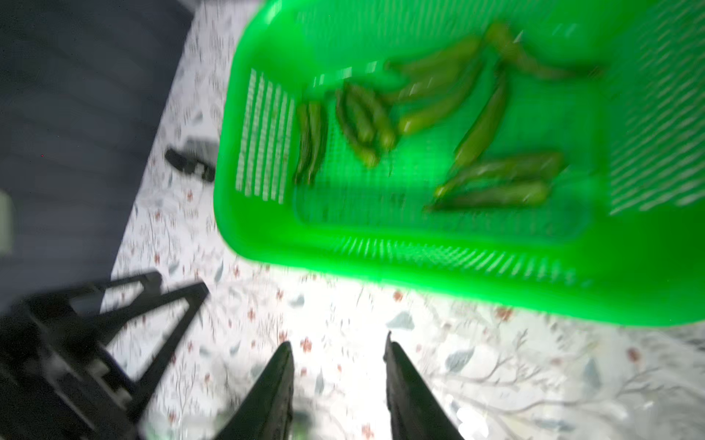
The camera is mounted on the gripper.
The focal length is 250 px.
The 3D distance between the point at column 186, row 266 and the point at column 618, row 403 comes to 528 mm.
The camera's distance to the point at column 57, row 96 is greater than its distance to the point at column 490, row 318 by 162 mm.
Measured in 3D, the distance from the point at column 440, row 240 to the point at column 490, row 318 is 80 mm.
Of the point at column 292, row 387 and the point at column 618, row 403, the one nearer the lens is the point at column 292, row 387.
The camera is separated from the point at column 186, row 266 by 416 mm.
